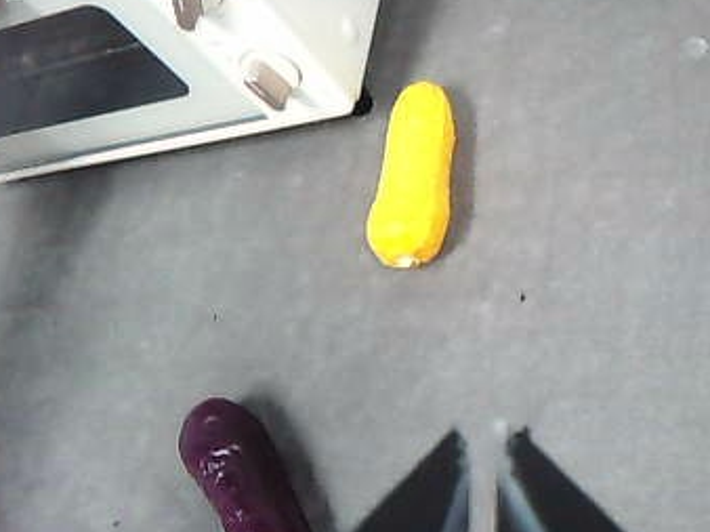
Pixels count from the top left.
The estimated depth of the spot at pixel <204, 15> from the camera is 56 centimetres.
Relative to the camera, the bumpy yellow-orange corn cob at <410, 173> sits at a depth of 55 centimetres.
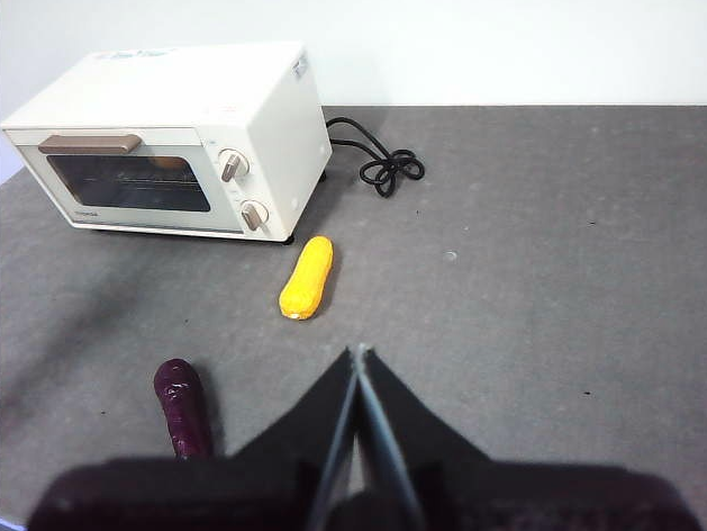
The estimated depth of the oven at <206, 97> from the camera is 61 centimetres.
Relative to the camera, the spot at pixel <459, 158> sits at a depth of 78 centimetres.
